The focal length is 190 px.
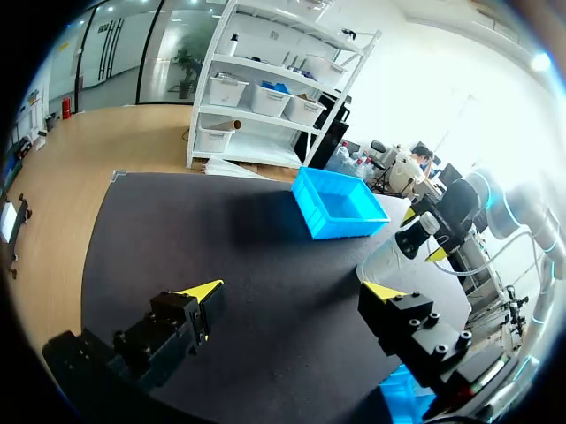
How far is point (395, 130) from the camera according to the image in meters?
2.135

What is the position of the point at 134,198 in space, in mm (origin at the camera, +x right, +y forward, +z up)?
(-315, 276, 35)

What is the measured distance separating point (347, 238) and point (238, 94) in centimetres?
125.7

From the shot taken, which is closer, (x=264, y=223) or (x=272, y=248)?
(x=272, y=248)

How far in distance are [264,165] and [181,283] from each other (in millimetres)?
1662

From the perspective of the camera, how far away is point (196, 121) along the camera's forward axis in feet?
3.717

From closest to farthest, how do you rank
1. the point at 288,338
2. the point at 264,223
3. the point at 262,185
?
1. the point at 288,338
2. the point at 264,223
3. the point at 262,185

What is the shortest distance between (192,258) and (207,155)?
1.355 m

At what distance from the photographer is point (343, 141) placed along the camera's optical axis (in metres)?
2.056

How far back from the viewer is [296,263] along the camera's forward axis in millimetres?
344

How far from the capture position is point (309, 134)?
5.746ft

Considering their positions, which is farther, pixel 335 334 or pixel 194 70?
pixel 194 70

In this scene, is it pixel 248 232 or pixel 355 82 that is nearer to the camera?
pixel 248 232

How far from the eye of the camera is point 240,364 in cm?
18.7

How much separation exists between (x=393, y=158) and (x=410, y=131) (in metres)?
0.614

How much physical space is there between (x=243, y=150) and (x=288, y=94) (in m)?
0.642

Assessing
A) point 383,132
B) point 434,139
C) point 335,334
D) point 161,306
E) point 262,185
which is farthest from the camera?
point 434,139

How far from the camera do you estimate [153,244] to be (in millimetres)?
245

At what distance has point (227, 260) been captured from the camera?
0.292 meters

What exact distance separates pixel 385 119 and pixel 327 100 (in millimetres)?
1015

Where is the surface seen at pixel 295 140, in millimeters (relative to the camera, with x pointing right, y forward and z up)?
(51, 1956, 831)

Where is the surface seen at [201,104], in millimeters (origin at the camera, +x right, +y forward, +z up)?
(-648, 1054, 800)

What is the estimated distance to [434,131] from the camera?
2.167 meters
